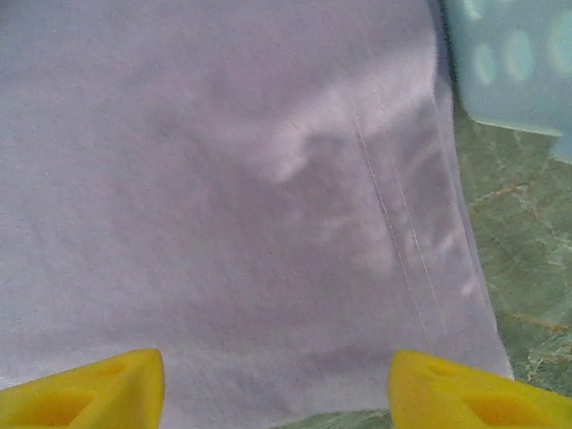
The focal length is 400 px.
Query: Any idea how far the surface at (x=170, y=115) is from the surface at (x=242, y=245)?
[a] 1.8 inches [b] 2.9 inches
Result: [a]
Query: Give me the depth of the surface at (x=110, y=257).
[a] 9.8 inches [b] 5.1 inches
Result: [b]
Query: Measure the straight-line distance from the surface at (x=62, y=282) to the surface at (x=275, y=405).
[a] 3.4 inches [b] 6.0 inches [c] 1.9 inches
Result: [a]
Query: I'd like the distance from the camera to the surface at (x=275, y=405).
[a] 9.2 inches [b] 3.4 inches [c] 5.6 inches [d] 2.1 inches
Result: [c]
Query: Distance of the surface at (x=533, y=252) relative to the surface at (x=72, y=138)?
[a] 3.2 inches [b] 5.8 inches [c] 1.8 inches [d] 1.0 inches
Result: [b]
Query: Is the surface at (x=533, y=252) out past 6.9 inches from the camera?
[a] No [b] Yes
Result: [a]
